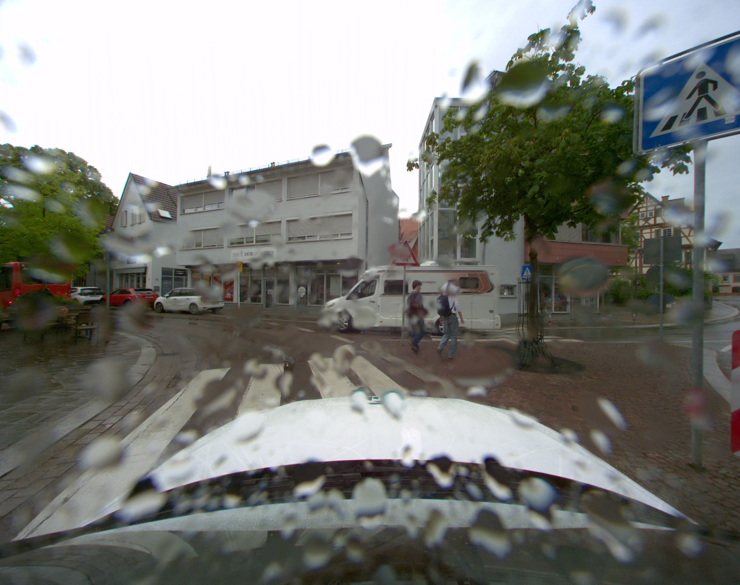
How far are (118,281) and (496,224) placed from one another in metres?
33.7

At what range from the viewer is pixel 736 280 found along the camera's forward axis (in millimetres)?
71139

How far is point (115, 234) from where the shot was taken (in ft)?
86.9

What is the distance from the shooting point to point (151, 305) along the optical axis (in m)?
19.1

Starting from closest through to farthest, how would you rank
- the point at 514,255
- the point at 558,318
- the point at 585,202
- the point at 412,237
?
the point at 585,202, the point at 514,255, the point at 558,318, the point at 412,237

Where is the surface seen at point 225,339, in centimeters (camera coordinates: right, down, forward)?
(-486, 155, 902)

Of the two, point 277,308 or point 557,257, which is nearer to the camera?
point 557,257

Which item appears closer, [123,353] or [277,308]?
[123,353]

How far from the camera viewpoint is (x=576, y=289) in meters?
17.6

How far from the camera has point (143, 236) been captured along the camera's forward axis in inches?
944

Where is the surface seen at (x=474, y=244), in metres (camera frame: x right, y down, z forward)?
(6.10, -2.77, 16.99)

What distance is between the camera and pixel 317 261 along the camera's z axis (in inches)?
680

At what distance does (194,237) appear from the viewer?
20.8 m

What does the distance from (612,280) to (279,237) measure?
3839cm

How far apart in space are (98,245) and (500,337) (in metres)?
16.5

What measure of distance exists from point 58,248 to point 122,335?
13.5 ft

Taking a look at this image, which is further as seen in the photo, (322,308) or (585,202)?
(322,308)

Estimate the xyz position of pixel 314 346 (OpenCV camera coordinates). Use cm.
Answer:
(-171, 154, 786)

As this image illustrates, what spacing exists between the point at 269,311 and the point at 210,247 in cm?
665

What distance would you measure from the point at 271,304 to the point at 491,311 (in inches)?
679

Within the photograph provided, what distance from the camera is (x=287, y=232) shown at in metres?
17.7

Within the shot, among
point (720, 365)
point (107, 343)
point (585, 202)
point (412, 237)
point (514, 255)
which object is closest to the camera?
point (585, 202)

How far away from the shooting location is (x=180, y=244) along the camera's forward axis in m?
21.3
